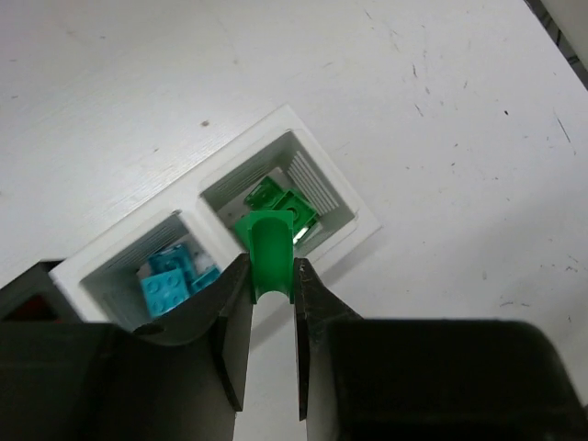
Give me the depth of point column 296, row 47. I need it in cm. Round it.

It's roughly 38 centimetres from the lens.

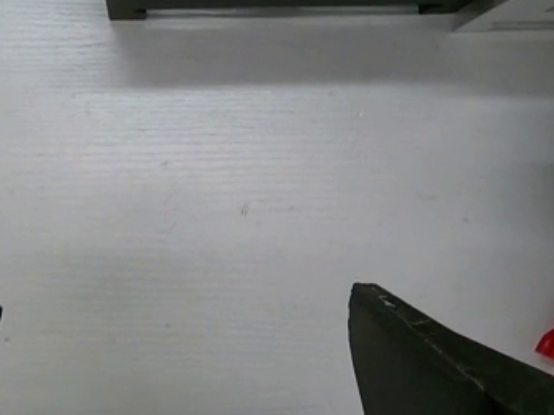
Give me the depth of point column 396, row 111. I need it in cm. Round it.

It's roughly 36 centimetres from the lens.

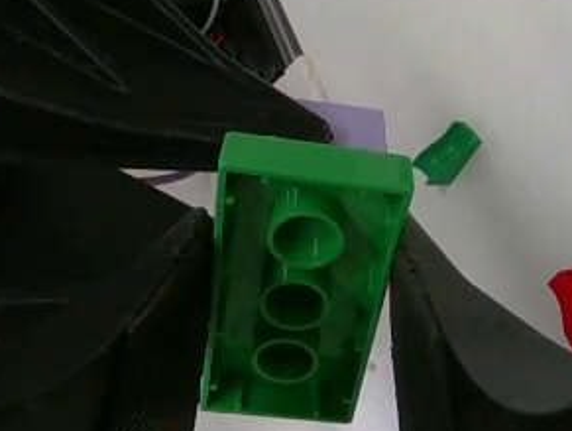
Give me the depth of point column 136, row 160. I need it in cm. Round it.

It's roughly 14 centimetres from the lens.

